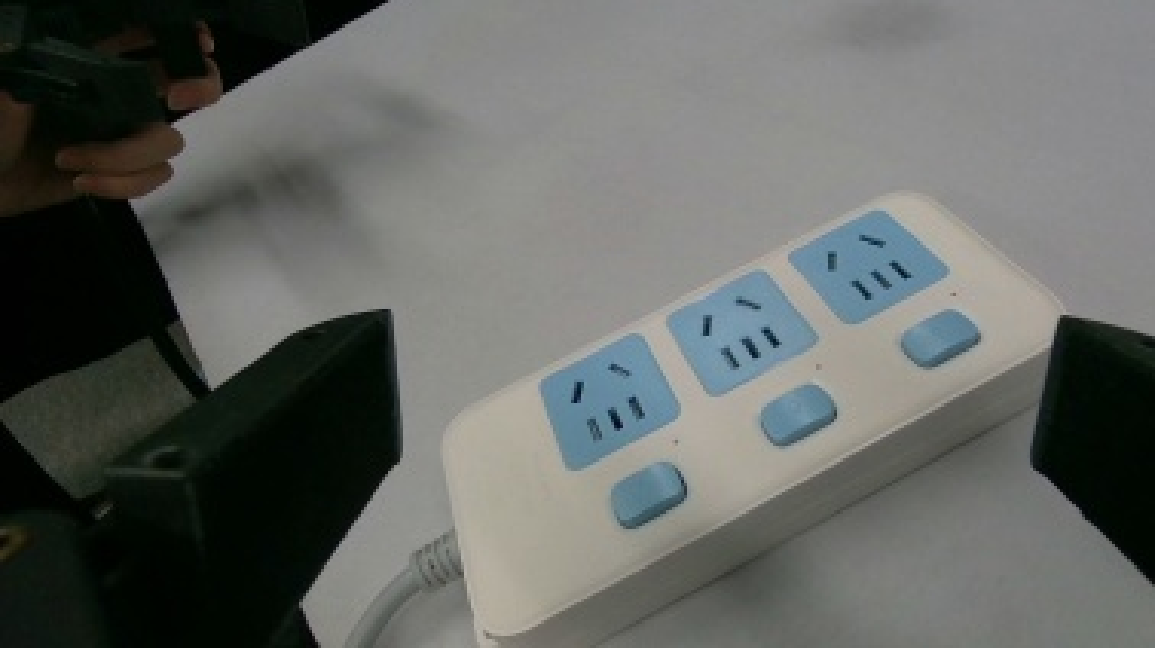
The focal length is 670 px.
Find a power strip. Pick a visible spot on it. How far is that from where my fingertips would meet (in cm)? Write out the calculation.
Where the fingertips would meet: pixel (699, 319), depth ~ 11.2 cm
Power strip: pixel (707, 429), depth ~ 17.2 cm
Ahead = object depth - fingertip depth = 17.2 - 11.2 = 6.0 cm
Right of the fingertips ~ 0.7 cm
Down from the fingertips ~ 3.2 cm
Total distance = sqrt(ahead**2 + right**2 + down**2) = sqrt(6.0**2 + 0.7**2 + 3.2**2) = 6.8 cm
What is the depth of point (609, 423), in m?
0.18
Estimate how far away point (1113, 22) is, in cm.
27.7
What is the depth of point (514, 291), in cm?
27.4
